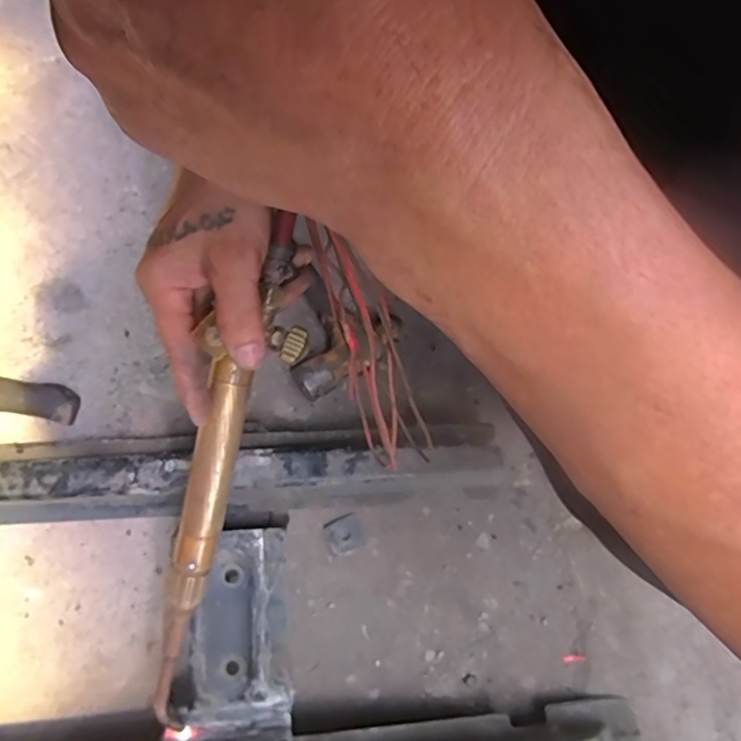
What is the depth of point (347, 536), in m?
0.549
